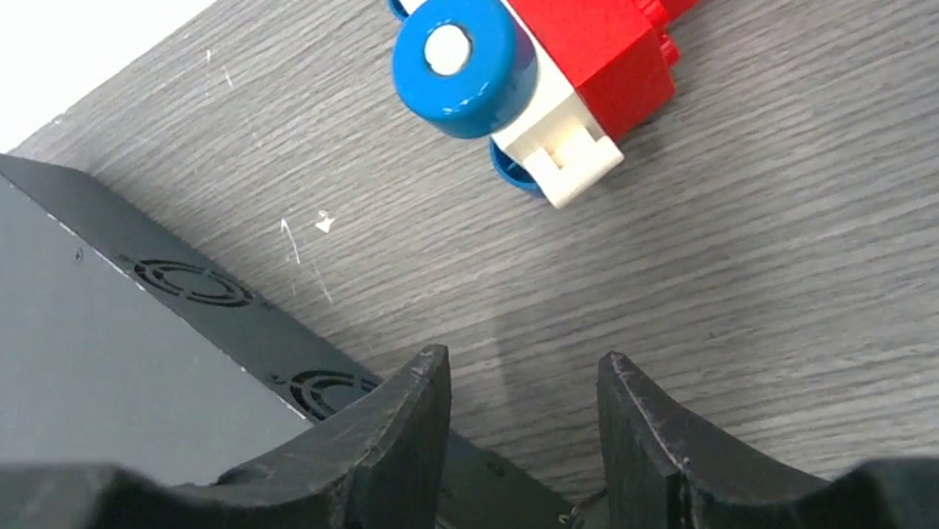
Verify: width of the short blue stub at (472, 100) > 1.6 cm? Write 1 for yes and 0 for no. 1
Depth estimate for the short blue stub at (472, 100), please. About 0.113 m from the camera.
